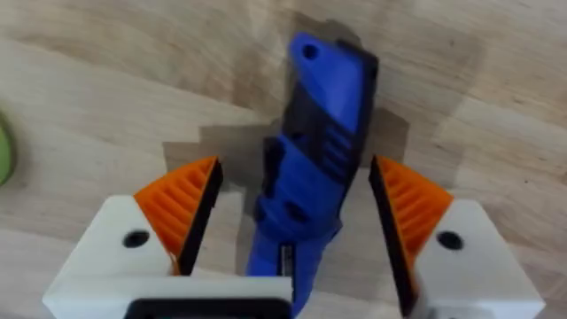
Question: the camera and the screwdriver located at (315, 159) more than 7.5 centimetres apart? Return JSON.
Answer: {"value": true}

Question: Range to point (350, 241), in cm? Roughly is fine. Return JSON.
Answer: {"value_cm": 24}

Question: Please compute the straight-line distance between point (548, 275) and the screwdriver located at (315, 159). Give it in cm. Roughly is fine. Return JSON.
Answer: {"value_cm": 24}

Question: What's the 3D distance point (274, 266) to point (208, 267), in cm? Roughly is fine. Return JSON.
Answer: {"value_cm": 7}

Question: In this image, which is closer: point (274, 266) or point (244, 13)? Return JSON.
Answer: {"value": "point (244, 13)"}

